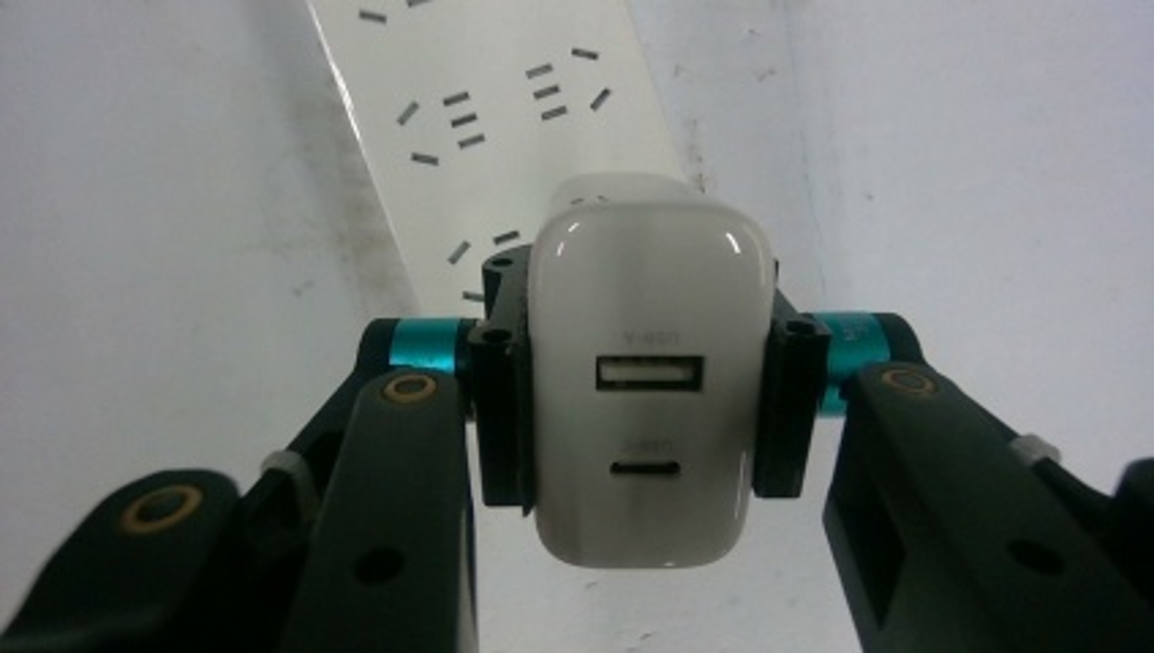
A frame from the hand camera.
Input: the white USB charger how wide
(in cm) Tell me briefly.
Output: I'd put it at 3.3 cm.
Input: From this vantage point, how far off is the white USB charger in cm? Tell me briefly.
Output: Roughly 8.9 cm.
